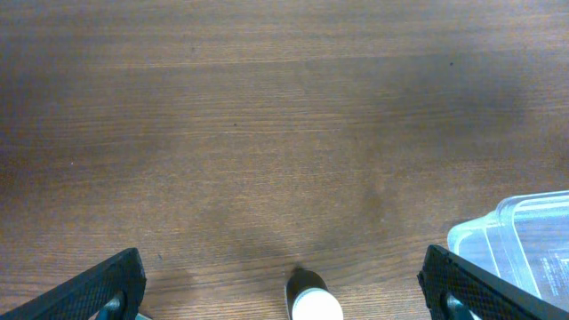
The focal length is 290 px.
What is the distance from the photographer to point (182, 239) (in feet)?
0.971

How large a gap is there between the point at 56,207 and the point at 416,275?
0.382 m

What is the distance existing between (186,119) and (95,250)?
168 millimetres

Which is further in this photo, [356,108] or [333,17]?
[333,17]

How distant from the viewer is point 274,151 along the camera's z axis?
0.334 meters

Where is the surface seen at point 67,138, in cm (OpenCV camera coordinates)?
(-25.6, -2.7, 33.5)

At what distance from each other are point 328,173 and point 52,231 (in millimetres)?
297

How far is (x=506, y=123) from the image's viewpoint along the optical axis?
1.163 feet

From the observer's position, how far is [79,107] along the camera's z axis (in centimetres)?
35.1

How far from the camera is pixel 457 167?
33.1 cm

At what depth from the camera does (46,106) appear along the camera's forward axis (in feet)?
1.149

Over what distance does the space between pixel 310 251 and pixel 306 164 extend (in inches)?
3.74

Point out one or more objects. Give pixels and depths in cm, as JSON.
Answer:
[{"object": "white cap", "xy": [313, 305], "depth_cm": 17.6}]

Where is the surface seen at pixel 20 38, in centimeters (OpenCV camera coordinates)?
(-35.9, -16.5, 38.7)

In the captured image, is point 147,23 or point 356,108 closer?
point 356,108

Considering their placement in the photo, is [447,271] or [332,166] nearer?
[447,271]

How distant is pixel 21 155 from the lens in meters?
0.326

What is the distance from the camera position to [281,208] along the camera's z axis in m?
0.310
